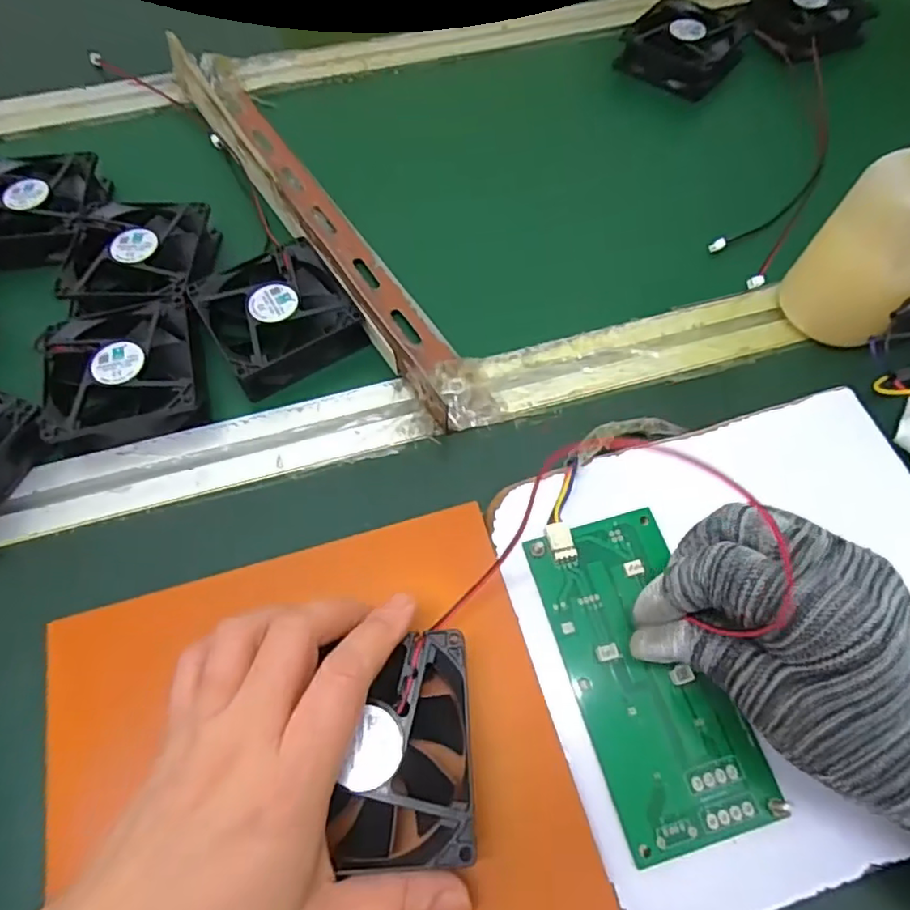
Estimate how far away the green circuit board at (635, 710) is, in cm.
26.5
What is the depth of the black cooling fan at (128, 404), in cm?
34.7
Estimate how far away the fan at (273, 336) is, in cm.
36.9
